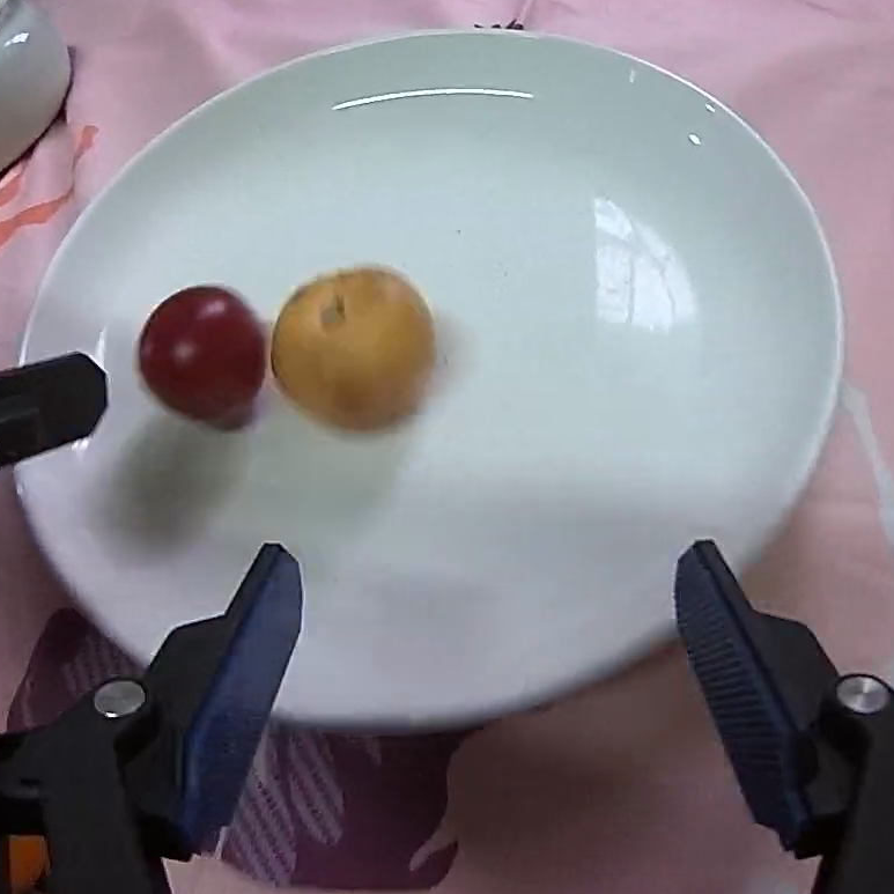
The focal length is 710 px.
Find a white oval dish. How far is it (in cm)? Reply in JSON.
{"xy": [627, 280], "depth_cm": 22.3}
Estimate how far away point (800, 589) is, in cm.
16.9
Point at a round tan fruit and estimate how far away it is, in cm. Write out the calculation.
Location: (351, 342)
Edge pixels: (271, 349), (435, 349)
Span in pixels = 435 - 271 = 164 px
True span ~ 4.5 cm
Distance from the camera = focal length * true span / span in pixels = 710 * 4.5 / 164 = 19.5 cm
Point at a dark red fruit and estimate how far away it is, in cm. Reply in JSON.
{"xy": [202, 337], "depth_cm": 18.2}
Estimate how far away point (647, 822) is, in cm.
14.2
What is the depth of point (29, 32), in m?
0.289
